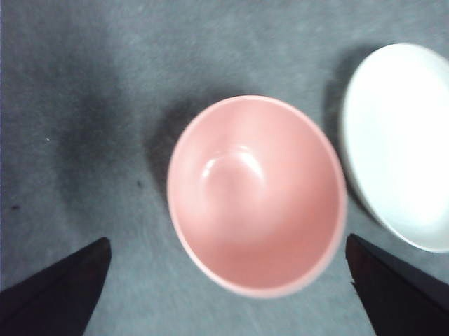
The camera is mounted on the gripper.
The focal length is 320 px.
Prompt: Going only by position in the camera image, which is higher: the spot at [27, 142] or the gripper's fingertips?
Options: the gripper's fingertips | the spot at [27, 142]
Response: the spot at [27, 142]

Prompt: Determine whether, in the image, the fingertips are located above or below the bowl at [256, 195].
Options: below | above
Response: below

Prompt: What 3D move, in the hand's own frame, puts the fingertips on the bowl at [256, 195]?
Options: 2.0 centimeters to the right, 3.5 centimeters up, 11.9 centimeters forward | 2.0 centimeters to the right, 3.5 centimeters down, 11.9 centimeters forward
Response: 2.0 centimeters to the right, 3.5 centimeters down, 11.9 centimeters forward

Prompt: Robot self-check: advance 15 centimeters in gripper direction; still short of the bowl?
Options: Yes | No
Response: No

